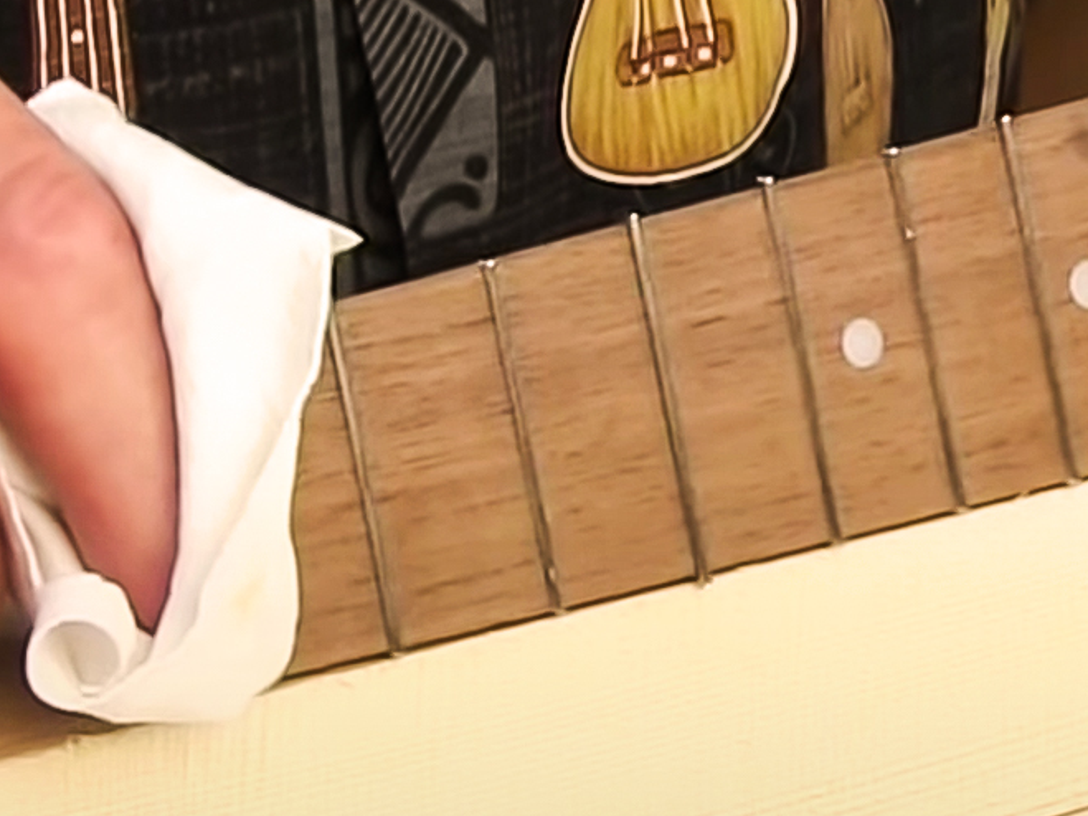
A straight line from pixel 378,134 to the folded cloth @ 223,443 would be 26.5 cm long.
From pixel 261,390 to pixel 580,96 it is 27.9 cm.
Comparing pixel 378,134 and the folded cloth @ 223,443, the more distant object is pixel 378,134.
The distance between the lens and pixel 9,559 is 63.1 cm.
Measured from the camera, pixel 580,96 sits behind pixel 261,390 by 27.5 cm.
